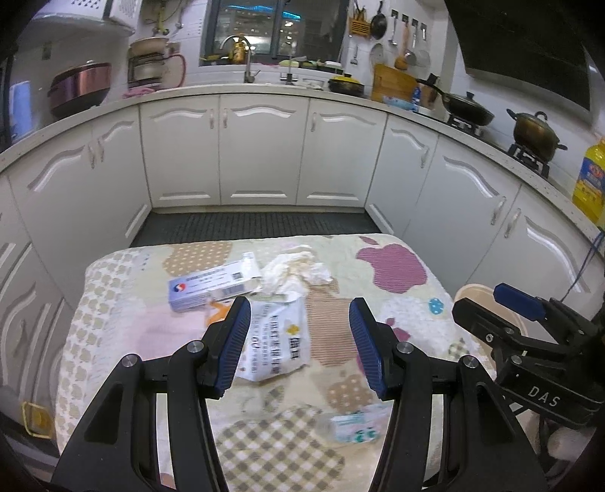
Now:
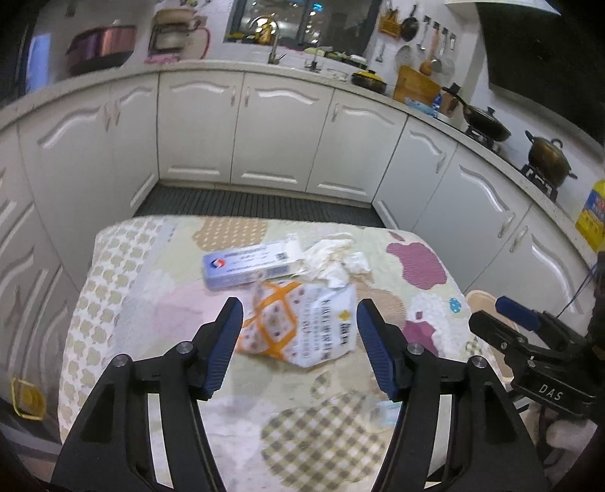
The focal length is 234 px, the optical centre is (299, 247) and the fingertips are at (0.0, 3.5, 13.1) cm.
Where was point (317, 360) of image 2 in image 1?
[266, 375]
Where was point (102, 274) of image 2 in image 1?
[88, 304]
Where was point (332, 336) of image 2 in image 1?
[281, 351]
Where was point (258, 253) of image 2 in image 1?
[216, 274]
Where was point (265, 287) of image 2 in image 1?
[212, 307]
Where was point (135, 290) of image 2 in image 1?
[114, 315]
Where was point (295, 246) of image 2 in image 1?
[251, 264]
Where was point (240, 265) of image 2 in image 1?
[199, 288]
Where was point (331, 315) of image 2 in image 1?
[280, 330]
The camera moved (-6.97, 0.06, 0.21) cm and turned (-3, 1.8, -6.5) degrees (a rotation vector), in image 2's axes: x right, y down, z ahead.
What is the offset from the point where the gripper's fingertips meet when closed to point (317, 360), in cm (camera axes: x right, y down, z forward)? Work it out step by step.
Same point in image 1: (266, 375)
Lens distortion: too large to triangulate
Depth by eye ~ 20.9 cm
Right of the camera ~ 1.8 cm
Down from the camera ~ 11.1 cm
Offset = (right, down, depth) - fingertips = (1.8, 11.1, 20.9) - (0.0, 3.5, 13.1) = (1.8, 7.6, 7.8) cm
If I closed now, would that point be between the fingertips? no
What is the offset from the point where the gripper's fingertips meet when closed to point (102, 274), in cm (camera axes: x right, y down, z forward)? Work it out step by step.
Same point in image 1: (88, 304)
Lens distortion: too large to triangulate
Depth by eye ~ 22.0 cm
Right of the camera ~ -25.5 cm
Down from the camera ~ 3.5 cm
Offset = (right, down, depth) - fingertips = (-25.5, 3.5, 22.0) - (0.0, 3.5, 13.1) = (-25.5, 0.0, 8.9) cm
If I closed now, would that point be between the fingertips? no
